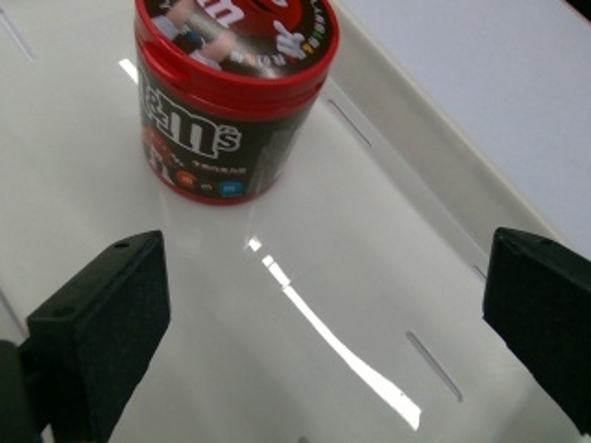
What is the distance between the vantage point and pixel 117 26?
0.203 meters

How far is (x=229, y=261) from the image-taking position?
170 mm

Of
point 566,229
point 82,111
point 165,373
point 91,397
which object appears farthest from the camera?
point 566,229

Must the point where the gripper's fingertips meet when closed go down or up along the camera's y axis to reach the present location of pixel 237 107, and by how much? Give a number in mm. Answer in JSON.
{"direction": "up", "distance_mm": 41}

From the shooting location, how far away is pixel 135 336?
77mm

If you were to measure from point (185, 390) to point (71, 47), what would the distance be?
0.544 ft

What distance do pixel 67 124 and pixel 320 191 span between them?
0.118 m

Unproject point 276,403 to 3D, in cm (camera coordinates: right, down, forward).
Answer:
(-0.7, 6.9, 15.2)

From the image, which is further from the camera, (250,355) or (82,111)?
(82,111)

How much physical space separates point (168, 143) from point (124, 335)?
88 mm

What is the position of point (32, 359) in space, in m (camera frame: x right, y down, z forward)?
(-0.041, 0.021, 0.062)

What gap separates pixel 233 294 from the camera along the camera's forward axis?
0.164 m

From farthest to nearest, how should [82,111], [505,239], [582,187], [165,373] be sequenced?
[582,187] → [82,111] → [165,373] → [505,239]

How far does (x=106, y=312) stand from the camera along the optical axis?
0.067 metres

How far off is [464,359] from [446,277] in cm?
3.8

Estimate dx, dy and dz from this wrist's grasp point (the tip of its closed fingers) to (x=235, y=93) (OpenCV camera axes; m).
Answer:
(-0.025, -0.043, 0.003)

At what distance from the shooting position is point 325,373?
0.162m

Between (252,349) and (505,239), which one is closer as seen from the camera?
(505,239)

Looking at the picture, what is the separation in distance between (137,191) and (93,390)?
0.119 meters

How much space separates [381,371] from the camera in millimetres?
169

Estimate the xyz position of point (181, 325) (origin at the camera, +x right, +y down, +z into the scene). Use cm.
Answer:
(-4.4, 4.0, 15.4)

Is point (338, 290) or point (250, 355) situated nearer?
point (250, 355)

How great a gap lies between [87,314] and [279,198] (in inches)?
5.19

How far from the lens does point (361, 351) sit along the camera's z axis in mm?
170

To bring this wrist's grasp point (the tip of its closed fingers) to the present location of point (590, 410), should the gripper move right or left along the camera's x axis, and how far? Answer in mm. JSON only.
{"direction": "right", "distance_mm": 42}

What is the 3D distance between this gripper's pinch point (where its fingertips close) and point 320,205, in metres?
0.083

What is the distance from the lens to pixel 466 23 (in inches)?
12.00
